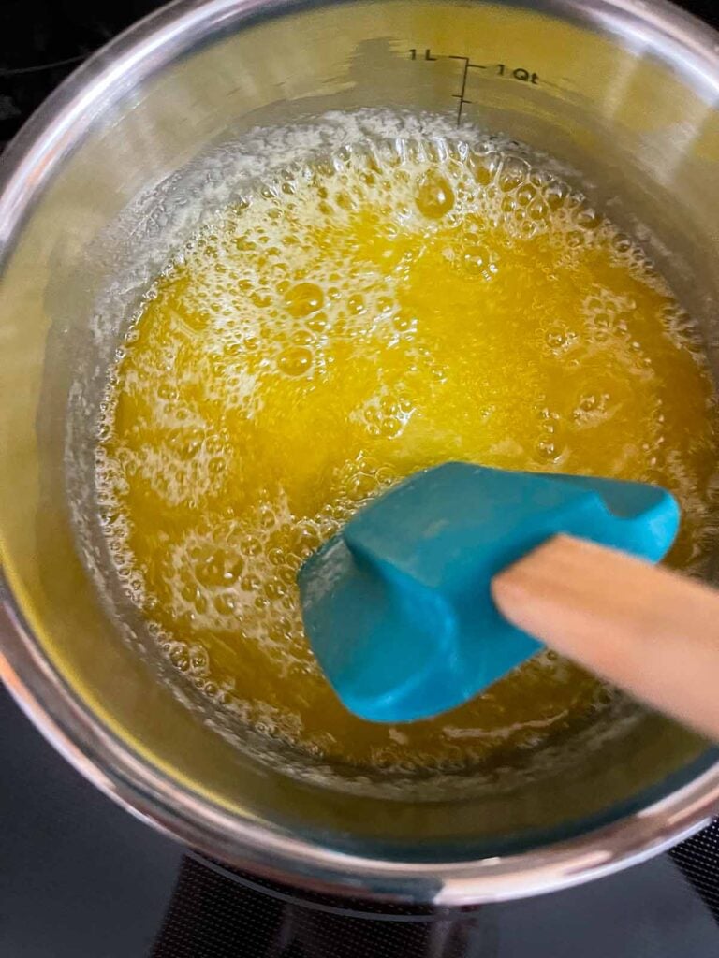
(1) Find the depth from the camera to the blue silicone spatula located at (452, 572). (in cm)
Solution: 24.5 centimeters.
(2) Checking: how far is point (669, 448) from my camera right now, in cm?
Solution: 34.0 centimeters.
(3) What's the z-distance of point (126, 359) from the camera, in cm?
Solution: 34.4 centimeters.
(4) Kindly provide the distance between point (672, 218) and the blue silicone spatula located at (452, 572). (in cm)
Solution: 13.9 centimeters.
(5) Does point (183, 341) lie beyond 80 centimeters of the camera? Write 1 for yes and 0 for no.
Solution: 0
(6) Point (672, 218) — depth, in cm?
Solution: 33.6 centimeters.
